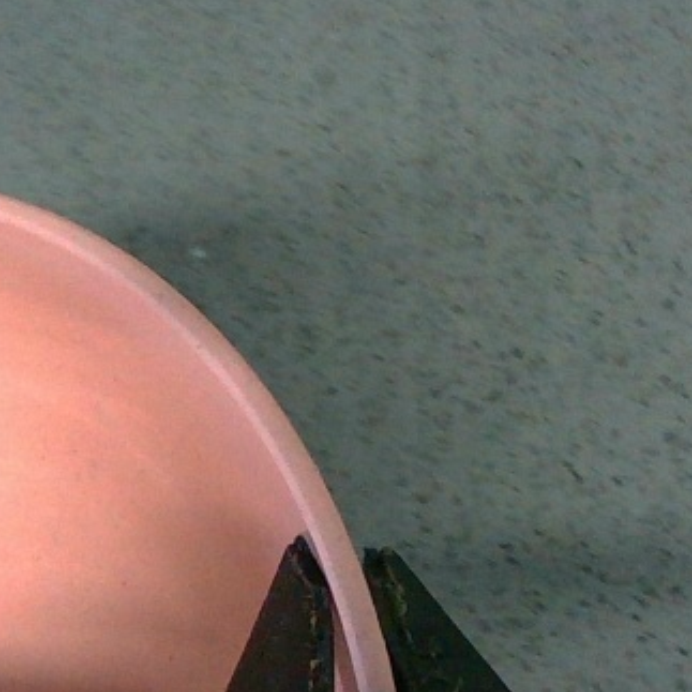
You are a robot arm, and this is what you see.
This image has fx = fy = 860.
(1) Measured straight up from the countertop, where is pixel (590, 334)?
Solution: 0.0 inches.
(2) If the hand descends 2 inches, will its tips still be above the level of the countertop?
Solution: Yes.
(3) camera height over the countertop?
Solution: 8.2 inches.
